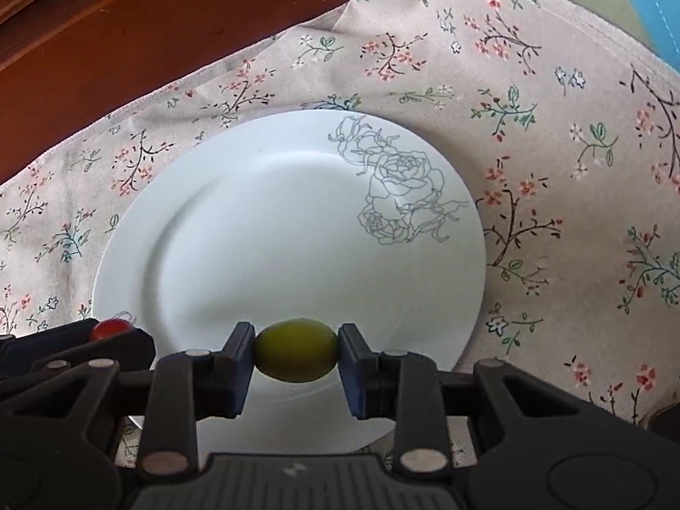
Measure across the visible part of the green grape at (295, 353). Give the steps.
Actual span ≈ 2.1 cm
Edges: (295, 319), (295, 383)
Span in the image = 383 - 319 = 64 px
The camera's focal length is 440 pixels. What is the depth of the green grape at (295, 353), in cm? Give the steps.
Distance = focal length × actual span / span in the image = 440 × 2.1 / 64 = 14.4 cm
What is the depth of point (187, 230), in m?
0.253
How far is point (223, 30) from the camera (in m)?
0.323
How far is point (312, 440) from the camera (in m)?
0.159
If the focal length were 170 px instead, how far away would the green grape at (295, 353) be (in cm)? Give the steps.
Distance = focal length × actual span / span in the image = 170 × 2.1 / 64 = 5.6 cm
